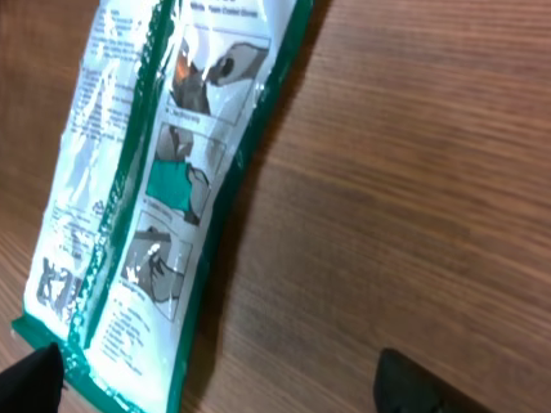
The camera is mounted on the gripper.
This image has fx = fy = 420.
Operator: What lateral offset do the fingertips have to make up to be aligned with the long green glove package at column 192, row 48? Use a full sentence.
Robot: Relative to the jaws, the side-to-side position of the long green glove package is 1.3 cm to the left.
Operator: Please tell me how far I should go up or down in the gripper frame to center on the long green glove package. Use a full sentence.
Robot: According to the wrist camera, the long green glove package sits relative to the claw's center line at 6.1 cm up.
